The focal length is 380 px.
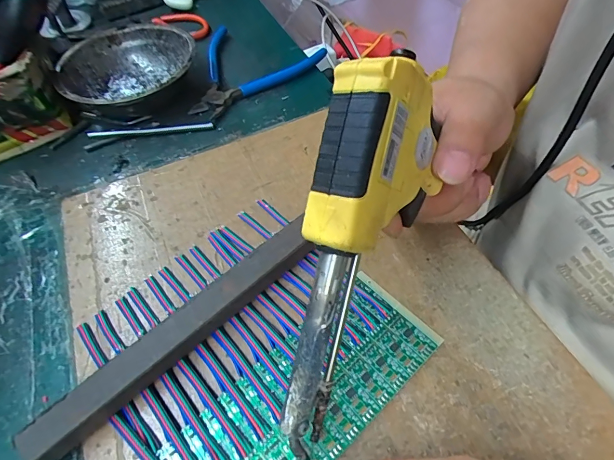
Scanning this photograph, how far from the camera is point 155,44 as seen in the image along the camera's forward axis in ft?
1.295

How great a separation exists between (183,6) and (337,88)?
41.0cm

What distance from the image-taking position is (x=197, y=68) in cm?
36.1

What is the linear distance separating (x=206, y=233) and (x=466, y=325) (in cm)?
18.5

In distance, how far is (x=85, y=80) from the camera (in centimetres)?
37.0

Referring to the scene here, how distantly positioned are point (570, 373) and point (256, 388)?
0.173m

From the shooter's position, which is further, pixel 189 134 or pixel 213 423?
pixel 189 134

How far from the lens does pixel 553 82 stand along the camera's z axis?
0.250 metres

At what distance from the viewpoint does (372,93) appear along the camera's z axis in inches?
5.98

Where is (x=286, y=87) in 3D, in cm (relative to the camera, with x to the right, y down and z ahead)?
(-2.1, -14.2, 37.6)

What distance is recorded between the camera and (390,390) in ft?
0.679

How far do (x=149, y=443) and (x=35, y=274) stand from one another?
0.505ft

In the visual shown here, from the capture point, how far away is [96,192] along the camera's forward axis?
307 mm

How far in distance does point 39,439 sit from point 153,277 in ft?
0.341

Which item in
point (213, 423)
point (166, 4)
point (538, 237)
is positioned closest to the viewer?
point (213, 423)

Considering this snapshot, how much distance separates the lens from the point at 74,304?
9.79 inches

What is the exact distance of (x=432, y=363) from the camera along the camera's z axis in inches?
8.47

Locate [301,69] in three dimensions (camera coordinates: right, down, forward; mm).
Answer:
(-6, -162, 383)

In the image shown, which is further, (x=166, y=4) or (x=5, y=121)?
(x=166, y=4)

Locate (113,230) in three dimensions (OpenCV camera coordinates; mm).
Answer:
(-145, 0, 284)

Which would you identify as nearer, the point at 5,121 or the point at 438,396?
the point at 438,396

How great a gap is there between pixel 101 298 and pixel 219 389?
10.4cm

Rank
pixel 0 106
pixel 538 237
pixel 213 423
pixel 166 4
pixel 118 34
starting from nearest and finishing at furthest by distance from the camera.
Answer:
pixel 213 423 → pixel 538 237 → pixel 0 106 → pixel 118 34 → pixel 166 4
